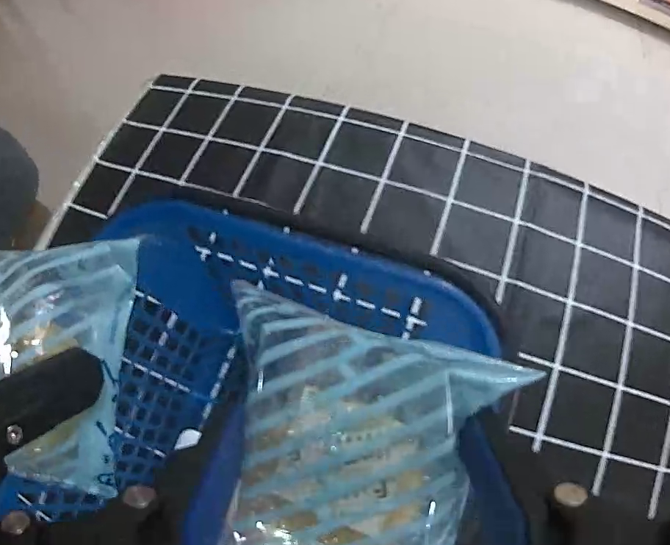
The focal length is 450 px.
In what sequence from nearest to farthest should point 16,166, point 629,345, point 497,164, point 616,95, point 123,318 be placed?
point 123,318 → point 629,345 → point 497,164 → point 16,166 → point 616,95

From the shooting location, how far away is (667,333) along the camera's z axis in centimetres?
25.5

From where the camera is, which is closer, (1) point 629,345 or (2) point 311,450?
(2) point 311,450

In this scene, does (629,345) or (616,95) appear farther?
(616,95)

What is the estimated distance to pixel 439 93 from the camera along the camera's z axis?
3.029 feet

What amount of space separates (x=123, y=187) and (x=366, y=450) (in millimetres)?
328

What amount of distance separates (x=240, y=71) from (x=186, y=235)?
962 millimetres

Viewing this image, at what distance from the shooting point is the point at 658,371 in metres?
0.246

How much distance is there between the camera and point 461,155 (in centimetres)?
32.2

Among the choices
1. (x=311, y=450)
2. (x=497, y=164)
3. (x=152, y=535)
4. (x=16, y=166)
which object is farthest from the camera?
(x=16, y=166)

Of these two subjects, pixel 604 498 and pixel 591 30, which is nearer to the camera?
pixel 604 498

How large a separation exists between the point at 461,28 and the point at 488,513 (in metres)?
1.195

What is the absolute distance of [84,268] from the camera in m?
0.124

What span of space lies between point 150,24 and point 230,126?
1.134 metres

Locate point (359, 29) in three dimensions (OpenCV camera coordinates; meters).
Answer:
(0.057, -0.625, 1.033)

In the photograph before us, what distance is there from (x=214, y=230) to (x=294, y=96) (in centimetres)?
22.8

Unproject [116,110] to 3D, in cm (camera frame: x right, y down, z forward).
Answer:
(-56.3, -41.9, 100.7)

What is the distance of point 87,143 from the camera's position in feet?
3.203

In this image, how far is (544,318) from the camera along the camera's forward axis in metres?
0.269

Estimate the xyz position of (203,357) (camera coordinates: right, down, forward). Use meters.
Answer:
(-0.085, 0.054, 0.279)

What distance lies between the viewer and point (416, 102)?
3.005 ft

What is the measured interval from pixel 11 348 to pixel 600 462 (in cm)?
31.1

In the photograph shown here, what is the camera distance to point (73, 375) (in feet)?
0.353
